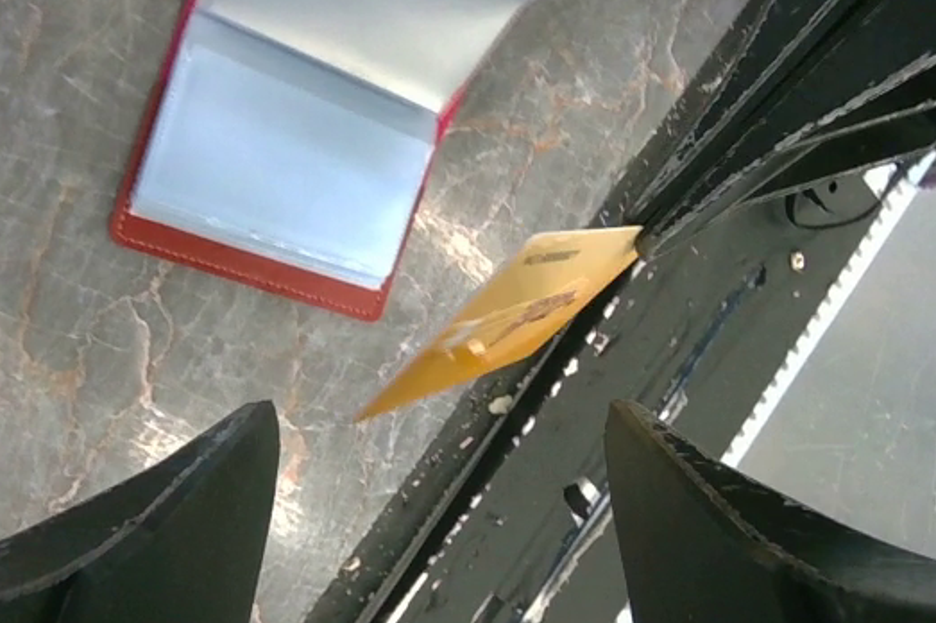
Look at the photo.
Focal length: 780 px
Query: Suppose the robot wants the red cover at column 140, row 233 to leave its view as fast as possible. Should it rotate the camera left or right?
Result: right
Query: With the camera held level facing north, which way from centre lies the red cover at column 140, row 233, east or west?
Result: west
